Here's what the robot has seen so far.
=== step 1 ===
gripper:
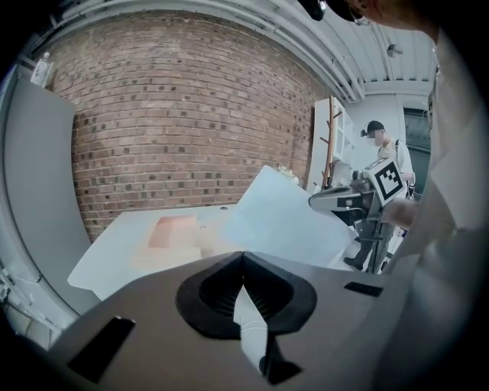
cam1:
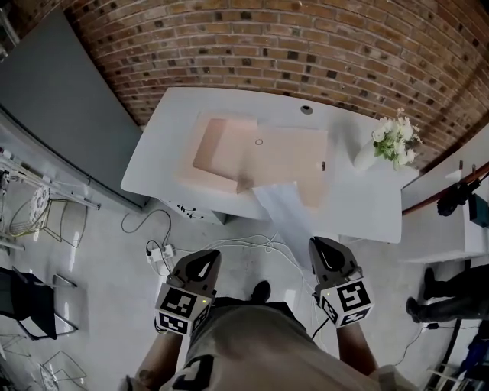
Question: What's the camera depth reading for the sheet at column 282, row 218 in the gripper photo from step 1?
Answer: ~25.5cm.

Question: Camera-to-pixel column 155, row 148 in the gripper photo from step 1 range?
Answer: ~60.4cm.

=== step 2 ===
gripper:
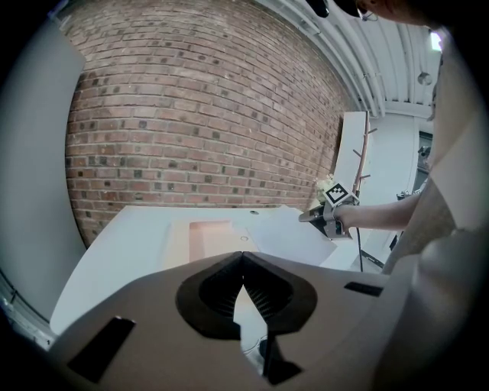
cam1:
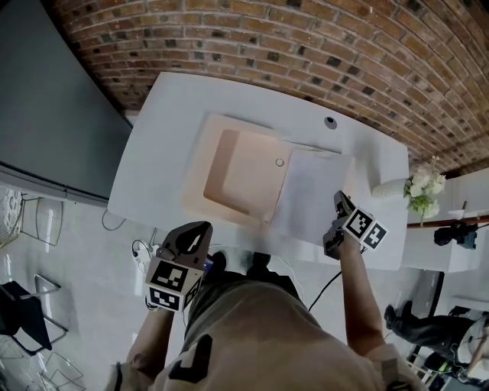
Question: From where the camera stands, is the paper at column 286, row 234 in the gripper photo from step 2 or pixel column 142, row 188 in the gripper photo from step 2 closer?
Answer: The paper at column 286, row 234 in the gripper photo from step 2.

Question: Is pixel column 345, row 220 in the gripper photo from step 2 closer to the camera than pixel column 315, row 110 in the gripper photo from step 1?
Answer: Yes.

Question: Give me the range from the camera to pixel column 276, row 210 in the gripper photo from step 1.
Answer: ~25.8cm.

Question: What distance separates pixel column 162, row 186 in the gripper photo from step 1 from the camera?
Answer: ~68.8cm.

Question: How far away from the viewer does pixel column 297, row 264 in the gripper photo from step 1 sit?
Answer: ~7.6cm.

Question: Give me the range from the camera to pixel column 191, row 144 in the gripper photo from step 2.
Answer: ~52.5cm.

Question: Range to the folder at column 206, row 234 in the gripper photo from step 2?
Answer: ~42.4cm.

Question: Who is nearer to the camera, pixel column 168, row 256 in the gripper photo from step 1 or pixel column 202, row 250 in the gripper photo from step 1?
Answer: Pixel column 168, row 256 in the gripper photo from step 1.

